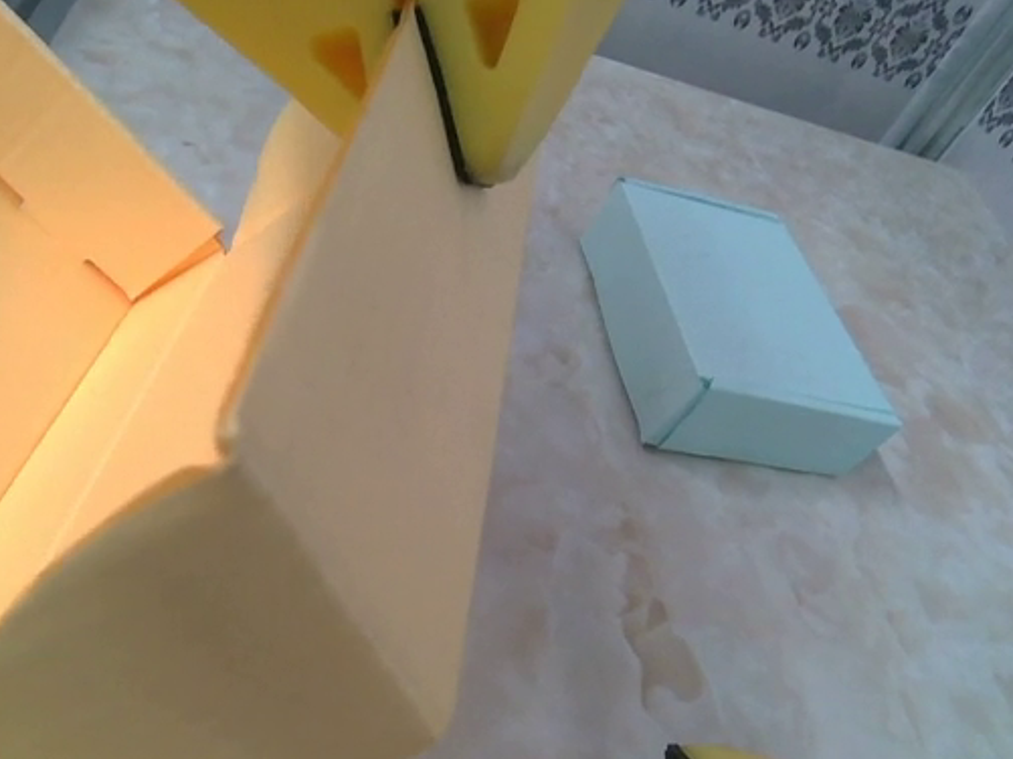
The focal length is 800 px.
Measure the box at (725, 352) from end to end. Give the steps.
Actual span ~ 16.5 cm
Edge pixels: (624, 180), (793, 468)
Apparent span = sqrt((793 - 624)**2 + (468 - 180)**2) = 334 px
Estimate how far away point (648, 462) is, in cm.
34.3
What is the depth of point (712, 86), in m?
0.689
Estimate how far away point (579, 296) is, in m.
0.404
